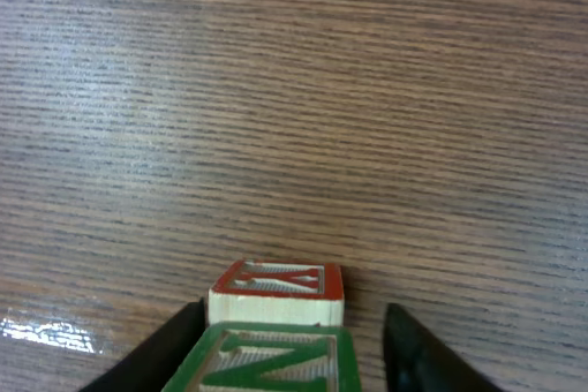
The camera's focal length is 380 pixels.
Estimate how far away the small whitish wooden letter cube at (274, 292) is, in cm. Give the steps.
Real size ≈ 3.0 cm
Endpoints: (209, 291), (343, 294)
Size in the image = √((343 − 209)² + (294 − 291)²) = 134 px
Depth = focal length × real size / size in the image = 380 × 3.0 / 134 = 8.5 cm
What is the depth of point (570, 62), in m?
0.10
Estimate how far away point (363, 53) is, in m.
0.11
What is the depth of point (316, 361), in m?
0.07
